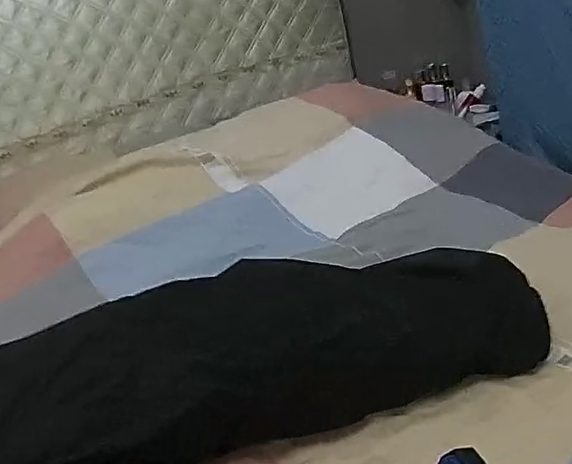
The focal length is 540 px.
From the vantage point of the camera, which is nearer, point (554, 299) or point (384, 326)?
point (384, 326)

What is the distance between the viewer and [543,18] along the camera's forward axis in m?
0.806

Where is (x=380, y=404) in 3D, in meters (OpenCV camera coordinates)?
(0.071, 0.124, 0.380)

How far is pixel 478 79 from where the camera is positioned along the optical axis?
4.410 ft

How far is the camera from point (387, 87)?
1228mm

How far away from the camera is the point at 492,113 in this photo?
1174 mm

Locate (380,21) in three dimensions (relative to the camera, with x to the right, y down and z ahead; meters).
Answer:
(0.227, -0.482, 1.170)

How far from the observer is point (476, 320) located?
15.63 inches

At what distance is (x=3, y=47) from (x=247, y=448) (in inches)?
32.15

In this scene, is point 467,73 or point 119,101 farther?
point 467,73

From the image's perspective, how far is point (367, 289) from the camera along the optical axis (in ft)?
1.375

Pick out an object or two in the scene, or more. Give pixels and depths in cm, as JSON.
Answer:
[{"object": "blue chair", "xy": [536, 48], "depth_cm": 80.5}]

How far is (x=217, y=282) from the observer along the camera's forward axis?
0.433 m

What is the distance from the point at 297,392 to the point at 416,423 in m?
0.094

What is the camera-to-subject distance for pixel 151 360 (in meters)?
0.378

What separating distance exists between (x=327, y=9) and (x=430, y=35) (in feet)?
1.028

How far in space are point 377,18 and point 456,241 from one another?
754mm

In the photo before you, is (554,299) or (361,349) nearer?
(361,349)
